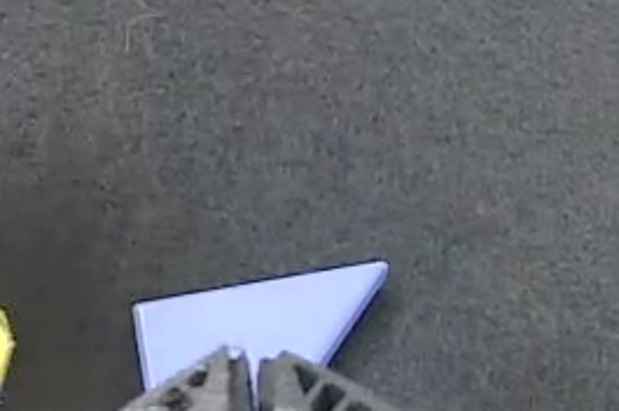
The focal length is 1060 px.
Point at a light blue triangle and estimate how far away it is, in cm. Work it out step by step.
Location: (302, 314)
Edge pixels: (139, 348), (365, 309)
Size in pixels = sqrt((365 - 139)^2 + (348 - 309)^2) = 229 px
True size: about 4.2 cm
Distance = focal length * true size / size in pixels = 1060 * 4.2 / 229 = 19.4 cm
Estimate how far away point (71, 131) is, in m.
0.21
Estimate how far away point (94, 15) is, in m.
0.23
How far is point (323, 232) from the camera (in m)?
0.21
